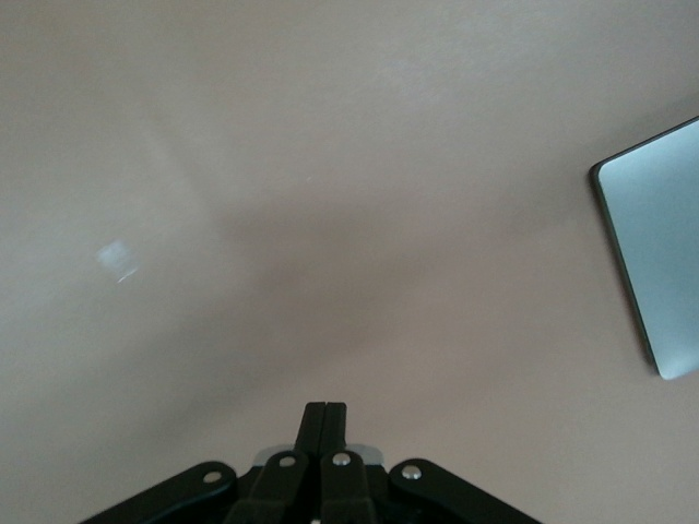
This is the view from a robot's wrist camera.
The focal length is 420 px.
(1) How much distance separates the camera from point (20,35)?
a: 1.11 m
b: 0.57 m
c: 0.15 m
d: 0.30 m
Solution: d
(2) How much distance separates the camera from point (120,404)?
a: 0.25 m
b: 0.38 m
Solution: b
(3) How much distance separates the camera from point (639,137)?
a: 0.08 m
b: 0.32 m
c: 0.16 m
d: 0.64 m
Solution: b
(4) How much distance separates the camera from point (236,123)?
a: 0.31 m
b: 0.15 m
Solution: a
